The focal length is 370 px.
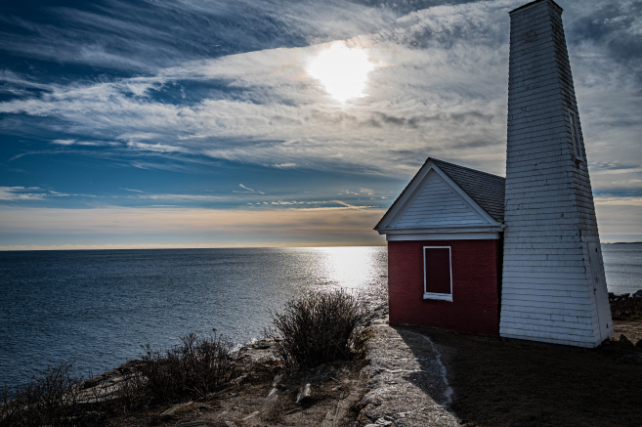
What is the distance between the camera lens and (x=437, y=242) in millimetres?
13435

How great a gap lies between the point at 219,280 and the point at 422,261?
54.0m

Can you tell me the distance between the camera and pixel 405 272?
46.7 feet

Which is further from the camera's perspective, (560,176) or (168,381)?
(560,176)

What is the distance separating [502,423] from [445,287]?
7627 millimetres

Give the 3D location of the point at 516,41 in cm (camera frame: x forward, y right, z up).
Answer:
(1215, 634, 558)

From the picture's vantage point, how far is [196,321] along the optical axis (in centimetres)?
2877

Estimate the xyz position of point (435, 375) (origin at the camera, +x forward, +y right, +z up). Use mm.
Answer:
(8271, 2548, -3626)

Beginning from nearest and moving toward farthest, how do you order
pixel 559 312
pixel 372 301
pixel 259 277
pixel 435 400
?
1. pixel 435 400
2. pixel 559 312
3. pixel 372 301
4. pixel 259 277

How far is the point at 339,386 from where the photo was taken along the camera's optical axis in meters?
8.27

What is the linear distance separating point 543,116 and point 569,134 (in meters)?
0.88

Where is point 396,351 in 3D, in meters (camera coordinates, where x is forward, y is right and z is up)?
(10.23, 2.08, -3.82)

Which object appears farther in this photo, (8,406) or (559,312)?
(559,312)

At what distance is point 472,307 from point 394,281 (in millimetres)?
3069

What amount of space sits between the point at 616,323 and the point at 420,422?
13925mm

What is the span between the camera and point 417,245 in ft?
45.7

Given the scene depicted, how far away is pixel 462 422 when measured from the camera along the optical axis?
6.01m

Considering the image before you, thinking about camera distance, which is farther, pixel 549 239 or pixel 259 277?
pixel 259 277

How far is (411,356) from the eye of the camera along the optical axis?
385 inches

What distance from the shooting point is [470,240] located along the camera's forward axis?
1259cm

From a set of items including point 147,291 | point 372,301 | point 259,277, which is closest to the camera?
point 372,301

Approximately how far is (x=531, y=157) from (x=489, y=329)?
5604 millimetres

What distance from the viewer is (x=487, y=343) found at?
11127mm
